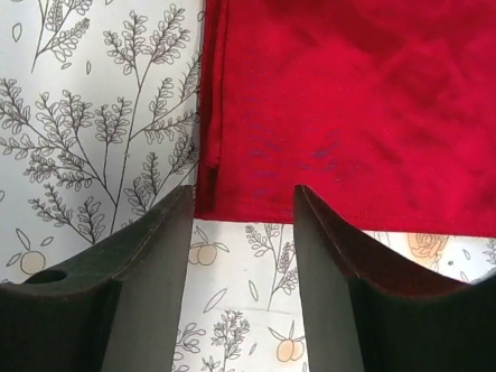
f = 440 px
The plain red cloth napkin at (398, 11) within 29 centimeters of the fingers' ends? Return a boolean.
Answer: True
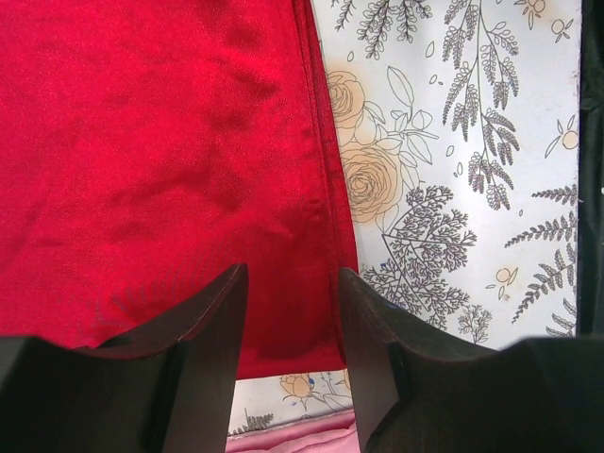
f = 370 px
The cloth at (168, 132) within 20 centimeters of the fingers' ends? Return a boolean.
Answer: True
